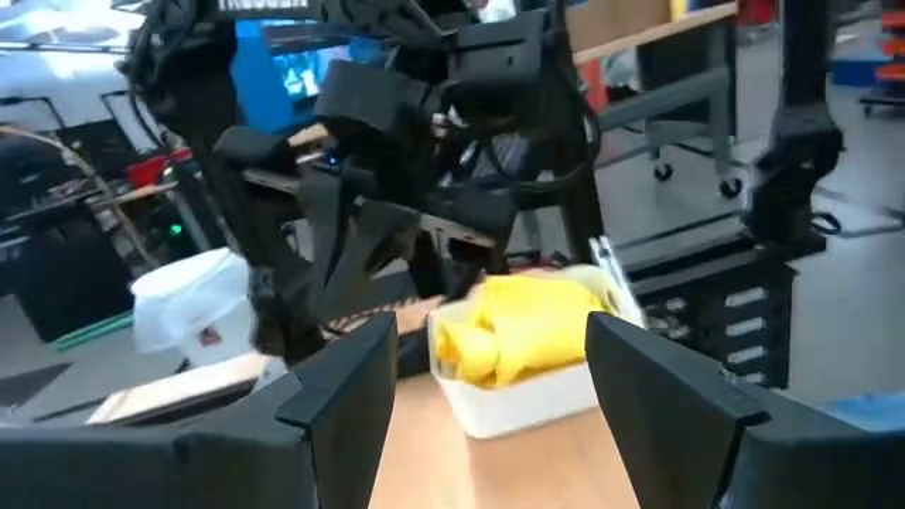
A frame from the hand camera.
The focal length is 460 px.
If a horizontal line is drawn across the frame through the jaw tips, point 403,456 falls below it.
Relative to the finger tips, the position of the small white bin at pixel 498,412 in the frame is lower.
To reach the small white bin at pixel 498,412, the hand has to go right.
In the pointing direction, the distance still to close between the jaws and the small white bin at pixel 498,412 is 0.242 m.
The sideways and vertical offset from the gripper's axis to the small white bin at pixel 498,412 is 0.027 m right and 0.212 m down.
